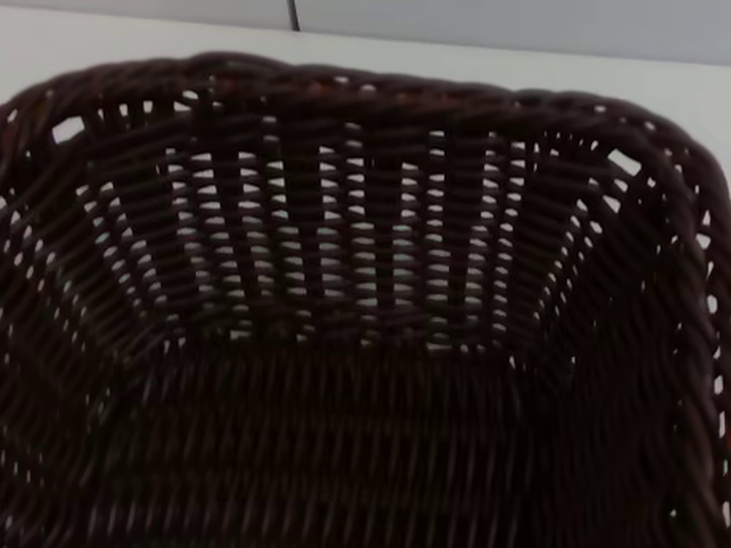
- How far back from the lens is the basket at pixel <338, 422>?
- roughly 33.6 centimetres
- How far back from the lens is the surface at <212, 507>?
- roughly 31.9 centimetres
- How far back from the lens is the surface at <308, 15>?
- roughly 47.3 centimetres
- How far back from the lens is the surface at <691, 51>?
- roughly 44.0 centimetres
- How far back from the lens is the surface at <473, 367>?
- roughly 34.8 centimetres
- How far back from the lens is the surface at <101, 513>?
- roughly 31.9 centimetres
